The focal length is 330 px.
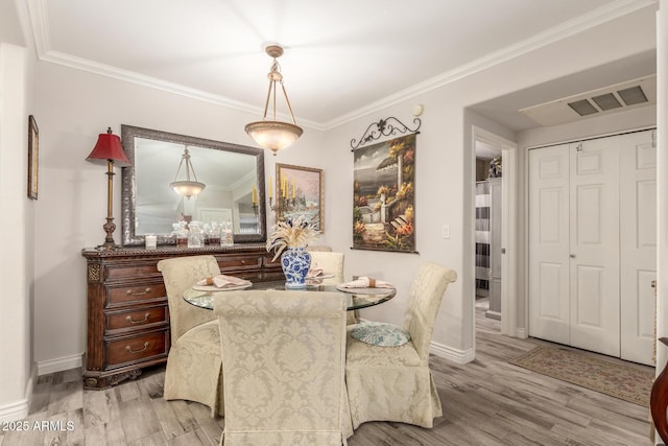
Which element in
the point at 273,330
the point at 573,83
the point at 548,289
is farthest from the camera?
the point at 548,289

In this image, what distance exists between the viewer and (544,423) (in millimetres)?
2090

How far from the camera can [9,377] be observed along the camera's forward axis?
2.08m

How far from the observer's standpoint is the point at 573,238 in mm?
3465

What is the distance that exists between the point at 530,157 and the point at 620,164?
803mm

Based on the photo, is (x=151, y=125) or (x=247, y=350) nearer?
(x=247, y=350)

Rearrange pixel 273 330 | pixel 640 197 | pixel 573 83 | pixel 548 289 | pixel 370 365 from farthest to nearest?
pixel 548 289 > pixel 640 197 > pixel 573 83 > pixel 370 365 > pixel 273 330

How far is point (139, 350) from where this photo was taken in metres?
2.66

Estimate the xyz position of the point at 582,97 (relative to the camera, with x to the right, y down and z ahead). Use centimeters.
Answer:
(206, -103, 277)

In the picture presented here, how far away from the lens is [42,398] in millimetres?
2332

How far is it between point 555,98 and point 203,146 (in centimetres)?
333

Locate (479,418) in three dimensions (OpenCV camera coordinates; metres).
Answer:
(0.93, 1.24, 2.13)

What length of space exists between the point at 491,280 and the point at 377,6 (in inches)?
151

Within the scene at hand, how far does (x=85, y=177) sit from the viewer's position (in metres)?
2.88

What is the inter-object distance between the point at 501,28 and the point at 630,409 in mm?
2766

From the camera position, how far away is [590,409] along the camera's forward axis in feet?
7.39

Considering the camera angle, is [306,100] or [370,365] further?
[306,100]

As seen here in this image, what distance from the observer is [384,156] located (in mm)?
3730

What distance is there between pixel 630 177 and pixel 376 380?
3047 millimetres

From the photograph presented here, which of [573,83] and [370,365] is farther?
[573,83]

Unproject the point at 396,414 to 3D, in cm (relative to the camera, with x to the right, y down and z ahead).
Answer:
(38, 116, 204)

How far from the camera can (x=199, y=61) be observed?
9.35 feet

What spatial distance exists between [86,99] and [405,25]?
273 centimetres
